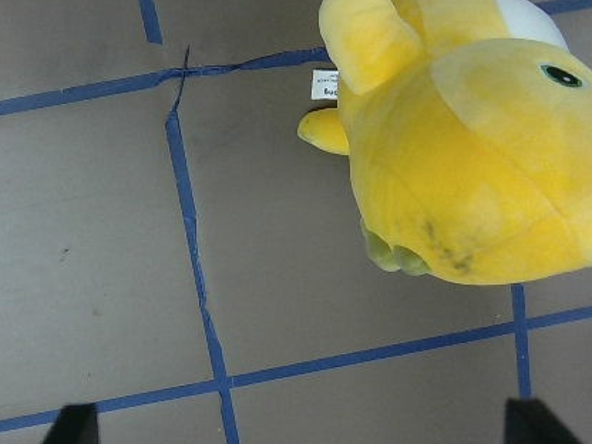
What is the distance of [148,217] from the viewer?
0.470 meters

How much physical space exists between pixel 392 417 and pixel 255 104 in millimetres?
272

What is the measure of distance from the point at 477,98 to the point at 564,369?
0.355 meters

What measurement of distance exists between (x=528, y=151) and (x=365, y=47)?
0.322 feet

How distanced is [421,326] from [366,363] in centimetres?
5.1

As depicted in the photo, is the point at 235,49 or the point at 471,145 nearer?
the point at 471,145

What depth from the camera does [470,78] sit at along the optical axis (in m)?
0.273

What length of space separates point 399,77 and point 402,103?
2.4 cm

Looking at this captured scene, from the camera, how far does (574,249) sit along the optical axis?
10.75 inches

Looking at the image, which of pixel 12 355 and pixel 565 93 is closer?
pixel 565 93

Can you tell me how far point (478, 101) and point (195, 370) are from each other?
1.069 ft

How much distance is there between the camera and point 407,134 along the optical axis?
0.282m

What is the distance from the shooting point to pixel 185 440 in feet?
1.719

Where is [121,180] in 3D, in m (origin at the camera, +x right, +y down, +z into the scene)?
(-0.123, -0.030, 0.460)

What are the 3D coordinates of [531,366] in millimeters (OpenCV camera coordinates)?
(185, 113, 546)

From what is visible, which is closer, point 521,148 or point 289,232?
point 521,148

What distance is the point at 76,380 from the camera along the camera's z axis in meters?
0.498

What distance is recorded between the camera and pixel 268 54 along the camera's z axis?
45.0cm

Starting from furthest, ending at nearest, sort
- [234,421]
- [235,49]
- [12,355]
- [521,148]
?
[234,421], [12,355], [235,49], [521,148]

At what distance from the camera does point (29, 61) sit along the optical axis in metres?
0.429

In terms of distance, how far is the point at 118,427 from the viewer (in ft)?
1.684

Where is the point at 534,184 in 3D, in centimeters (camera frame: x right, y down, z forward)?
(9.2, -1.5, 26.3)

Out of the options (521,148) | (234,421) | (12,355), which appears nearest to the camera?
(521,148)
